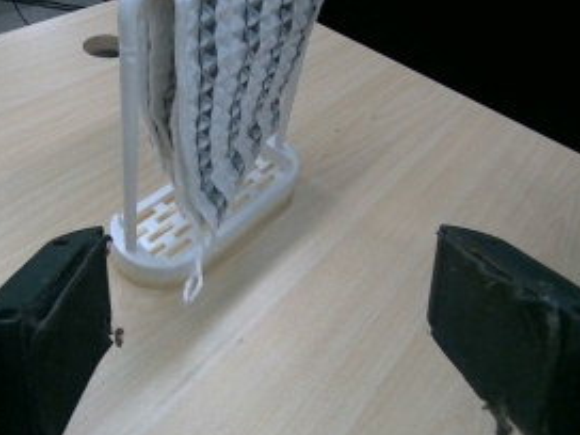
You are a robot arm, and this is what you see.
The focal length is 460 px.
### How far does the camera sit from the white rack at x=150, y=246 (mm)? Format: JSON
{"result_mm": 300}

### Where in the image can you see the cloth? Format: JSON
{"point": [242, 60]}

